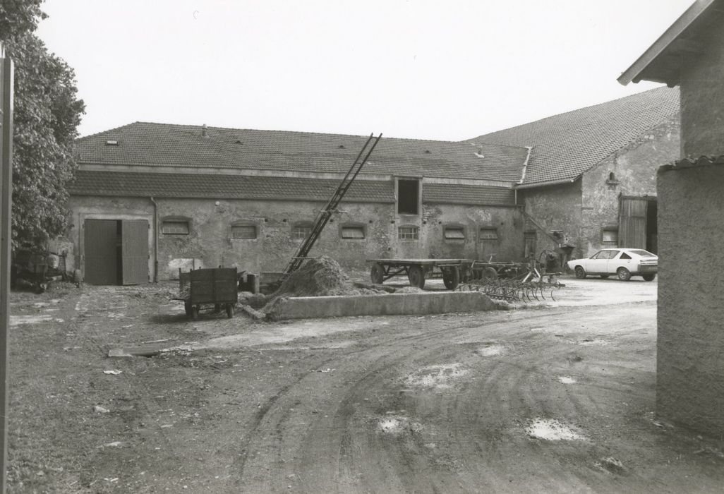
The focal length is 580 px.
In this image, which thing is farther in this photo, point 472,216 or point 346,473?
point 472,216

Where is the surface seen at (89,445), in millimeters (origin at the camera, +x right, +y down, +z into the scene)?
(-2311, 1687, 4969)

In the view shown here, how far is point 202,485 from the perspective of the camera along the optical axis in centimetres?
418

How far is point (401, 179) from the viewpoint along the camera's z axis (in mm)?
27750

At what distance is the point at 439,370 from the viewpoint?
25.6 feet

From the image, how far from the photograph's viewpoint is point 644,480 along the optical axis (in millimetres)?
4254

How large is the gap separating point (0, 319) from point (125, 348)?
7091 mm

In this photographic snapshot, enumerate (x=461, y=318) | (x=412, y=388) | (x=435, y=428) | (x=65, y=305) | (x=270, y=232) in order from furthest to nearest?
(x=270, y=232) > (x=65, y=305) > (x=461, y=318) > (x=412, y=388) > (x=435, y=428)

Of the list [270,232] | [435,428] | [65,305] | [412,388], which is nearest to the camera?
[435,428]

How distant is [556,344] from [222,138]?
73.3 ft

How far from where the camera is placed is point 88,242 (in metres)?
22.9

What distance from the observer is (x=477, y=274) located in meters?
21.2

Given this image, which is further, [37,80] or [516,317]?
[37,80]

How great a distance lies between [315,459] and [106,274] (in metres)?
20.9

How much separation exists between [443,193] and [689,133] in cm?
2143

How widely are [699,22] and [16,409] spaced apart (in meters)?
8.09

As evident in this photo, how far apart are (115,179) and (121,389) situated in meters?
18.9

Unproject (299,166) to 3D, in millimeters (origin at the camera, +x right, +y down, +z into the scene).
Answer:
(-2894, -3712, 27109)

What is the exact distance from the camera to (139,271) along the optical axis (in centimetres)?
2311

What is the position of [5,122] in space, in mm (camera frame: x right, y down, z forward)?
(-1732, -605, 2840)

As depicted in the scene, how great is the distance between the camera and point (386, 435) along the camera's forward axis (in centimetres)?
519

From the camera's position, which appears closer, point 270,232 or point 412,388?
point 412,388

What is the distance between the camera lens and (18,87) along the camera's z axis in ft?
43.6
